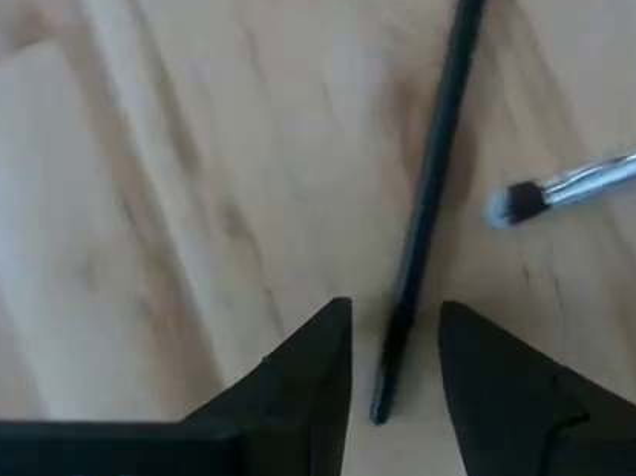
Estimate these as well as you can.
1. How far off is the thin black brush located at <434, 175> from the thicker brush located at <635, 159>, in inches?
1.7 inches
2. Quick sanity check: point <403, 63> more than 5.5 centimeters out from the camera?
Yes
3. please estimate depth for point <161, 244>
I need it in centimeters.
11.9 centimeters
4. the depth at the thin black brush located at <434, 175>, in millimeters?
107 millimeters
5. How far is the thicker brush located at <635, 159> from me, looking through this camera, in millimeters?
101 millimeters
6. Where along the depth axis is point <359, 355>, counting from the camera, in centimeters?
11.2 centimeters
